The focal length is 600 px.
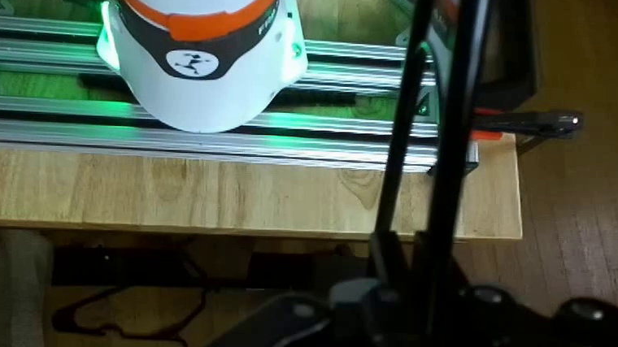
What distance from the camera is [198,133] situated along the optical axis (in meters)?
0.540

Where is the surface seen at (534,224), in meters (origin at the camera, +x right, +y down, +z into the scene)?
(0.529, 0.122, 1.409)

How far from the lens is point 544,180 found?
1.443 meters

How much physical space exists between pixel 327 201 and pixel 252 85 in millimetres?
143

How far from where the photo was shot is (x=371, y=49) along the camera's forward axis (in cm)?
58.7

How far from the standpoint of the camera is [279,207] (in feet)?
1.833

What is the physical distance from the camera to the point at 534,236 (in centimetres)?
140.1

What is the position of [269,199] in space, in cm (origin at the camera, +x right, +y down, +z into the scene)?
(-3.7, 2.5, 56.0)

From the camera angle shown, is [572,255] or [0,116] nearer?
[0,116]

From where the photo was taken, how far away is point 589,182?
57.17 inches

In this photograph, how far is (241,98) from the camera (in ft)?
1.611

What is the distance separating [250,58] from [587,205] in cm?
123.5

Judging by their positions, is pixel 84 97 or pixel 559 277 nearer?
pixel 84 97

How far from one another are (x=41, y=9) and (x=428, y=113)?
0.389 m

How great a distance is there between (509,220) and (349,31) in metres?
0.247

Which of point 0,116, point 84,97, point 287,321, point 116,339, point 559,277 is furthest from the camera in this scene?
point 559,277

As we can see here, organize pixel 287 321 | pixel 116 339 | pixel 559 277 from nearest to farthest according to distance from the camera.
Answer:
pixel 287 321, pixel 116 339, pixel 559 277

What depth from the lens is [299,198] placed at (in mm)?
564

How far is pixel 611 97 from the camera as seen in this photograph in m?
1.524

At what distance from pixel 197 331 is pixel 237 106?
83.8 centimetres

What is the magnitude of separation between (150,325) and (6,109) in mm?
795

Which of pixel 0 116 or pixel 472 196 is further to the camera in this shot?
pixel 472 196

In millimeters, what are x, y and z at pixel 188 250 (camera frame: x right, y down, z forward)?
(-233, 149, 1134)
